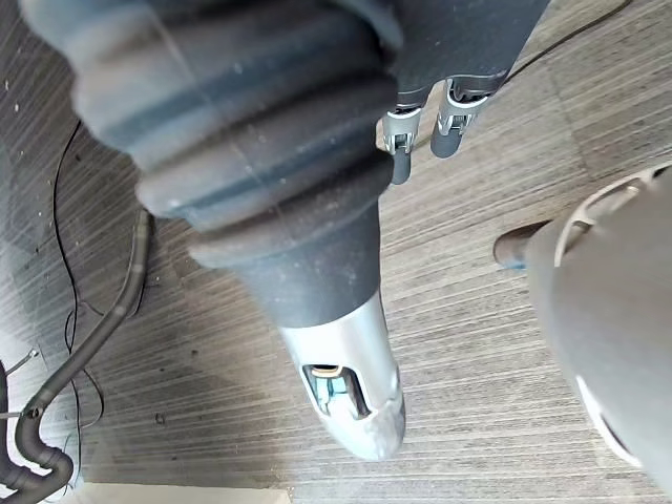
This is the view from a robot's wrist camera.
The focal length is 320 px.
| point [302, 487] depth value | 0.82 m. |
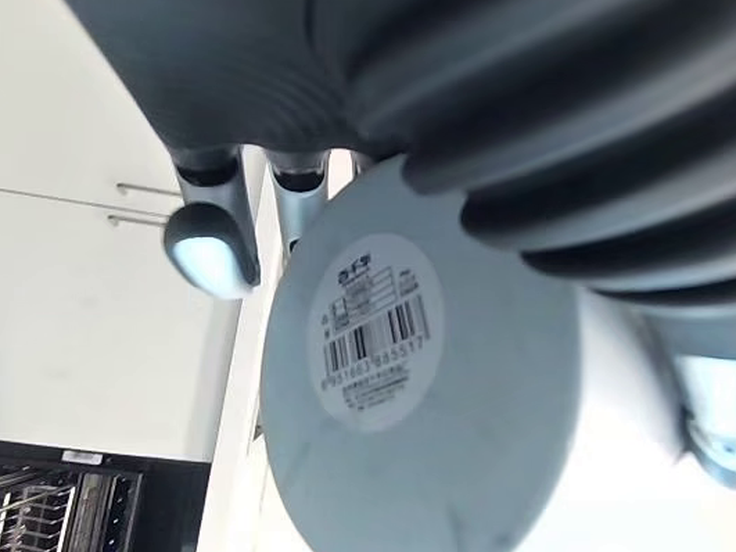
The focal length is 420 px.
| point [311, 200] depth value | 0.14 m. |
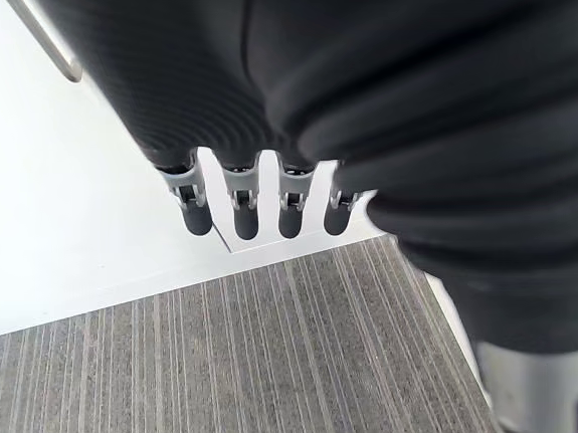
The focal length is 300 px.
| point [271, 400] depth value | 0.53 m. |
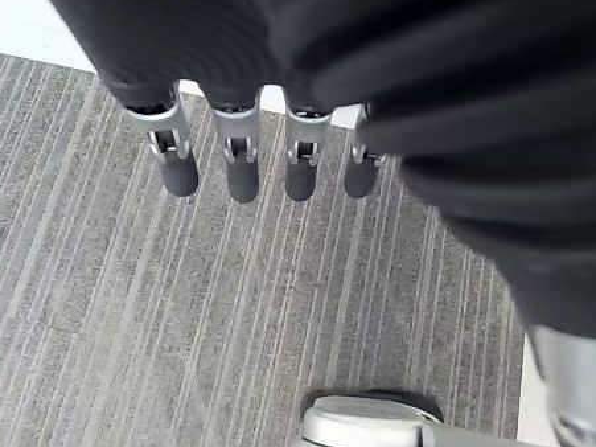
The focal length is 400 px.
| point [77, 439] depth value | 0.55 m. |
